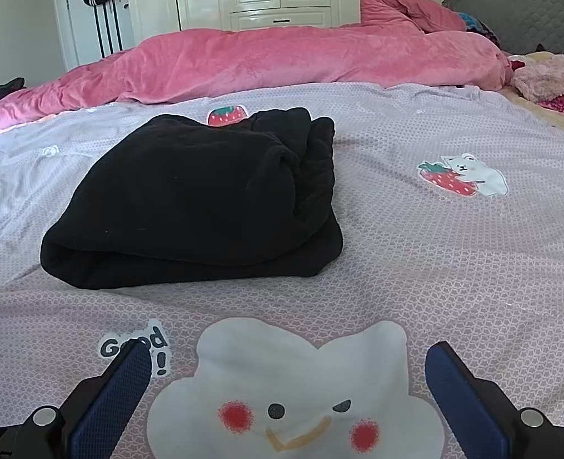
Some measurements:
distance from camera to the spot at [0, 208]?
Around 34.3cm
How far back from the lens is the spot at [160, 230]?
Around 19.3cm
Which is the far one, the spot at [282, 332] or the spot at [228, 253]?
The spot at [228, 253]
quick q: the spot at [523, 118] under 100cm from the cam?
Yes
